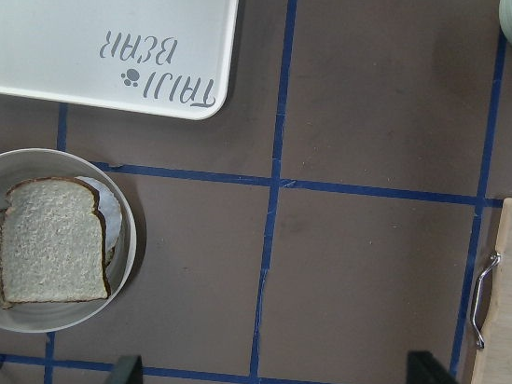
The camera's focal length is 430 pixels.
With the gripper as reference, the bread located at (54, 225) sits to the left.
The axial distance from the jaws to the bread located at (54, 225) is 12.1 inches.
